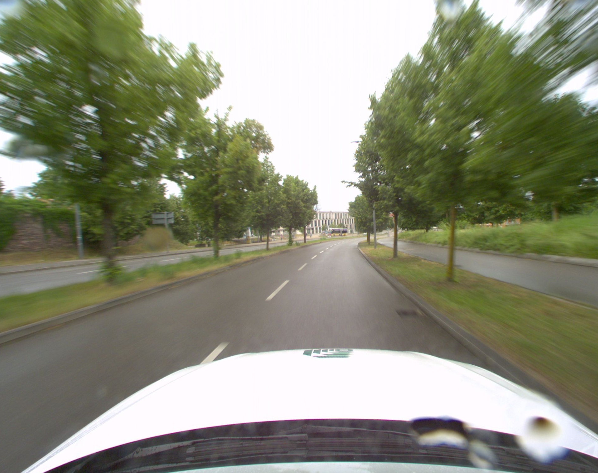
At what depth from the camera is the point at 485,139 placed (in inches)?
132

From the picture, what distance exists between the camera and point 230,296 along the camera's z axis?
7.67 metres

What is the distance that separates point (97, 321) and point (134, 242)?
98.1 feet

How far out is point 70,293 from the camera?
7798mm

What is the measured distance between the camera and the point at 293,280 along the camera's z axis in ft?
33.0

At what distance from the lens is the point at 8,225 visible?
20.4 meters

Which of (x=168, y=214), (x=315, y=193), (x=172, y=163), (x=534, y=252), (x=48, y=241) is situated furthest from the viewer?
(x=315, y=193)

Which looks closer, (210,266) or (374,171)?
(210,266)

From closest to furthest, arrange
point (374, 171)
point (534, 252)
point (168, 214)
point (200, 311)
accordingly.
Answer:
point (200, 311) < point (534, 252) < point (374, 171) < point (168, 214)

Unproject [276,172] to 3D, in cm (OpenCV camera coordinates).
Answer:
(-182, -541, 2652)

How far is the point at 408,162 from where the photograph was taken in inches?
311

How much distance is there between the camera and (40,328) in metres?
5.38

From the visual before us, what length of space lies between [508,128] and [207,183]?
48.4ft

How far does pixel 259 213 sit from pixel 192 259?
9.40 metres

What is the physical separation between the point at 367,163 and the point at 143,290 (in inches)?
421

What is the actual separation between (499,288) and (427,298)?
1.88 meters

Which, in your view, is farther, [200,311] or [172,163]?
[172,163]

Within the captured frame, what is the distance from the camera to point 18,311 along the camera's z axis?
6151 mm

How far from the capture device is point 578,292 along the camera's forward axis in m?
5.70

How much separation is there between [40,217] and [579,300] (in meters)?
29.0

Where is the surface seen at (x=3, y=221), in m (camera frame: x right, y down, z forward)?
(-17.82, -0.94, 20.18)

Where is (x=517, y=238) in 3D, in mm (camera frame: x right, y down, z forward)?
(9891, 103, 12986)

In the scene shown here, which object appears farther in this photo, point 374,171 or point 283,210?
point 283,210
